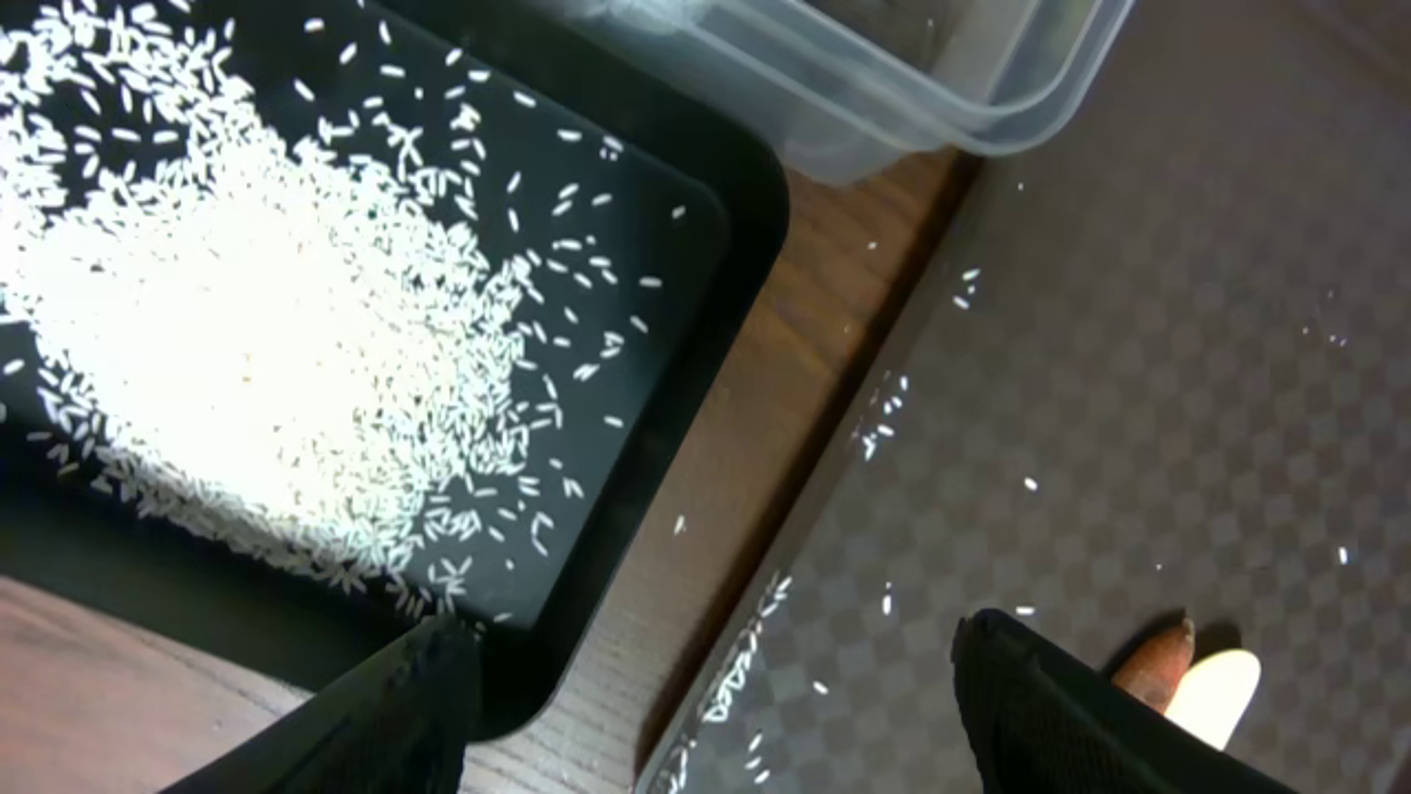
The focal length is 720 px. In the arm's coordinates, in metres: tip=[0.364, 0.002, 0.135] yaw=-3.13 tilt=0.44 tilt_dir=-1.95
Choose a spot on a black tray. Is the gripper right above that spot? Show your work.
Black tray: pixel (124, 563)
Spot straight below the gripper: (637, 495)
Offset right in the picture ≈ -0.140 m
Offset up in the picture ≈ -0.018 m
Picture right, in the arm's axes = (cos(yaw), sin(yaw)) = (cos(-3.13), sin(-3.13)) = (-1.000, -0.012)
Picture up, in the arm's axes = (-sin(yaw), cos(yaw)) = (0.012, -1.000)
Move = offset right × picture right + offset up × picture up = -0.140 × (-1.000, -0.012) + (-0.018) × (0.012, -1.000) = (0.140, 0.020) m
Goal = tip + move = (0.364, 0.002) + (0.140, 0.020) = (0.504, 0.022) m
Length of the move = √(0.140² + 0.020²) = 0.141 m
Lined up (within 0.02 m)? 0.141 ≥ 0.02, so no
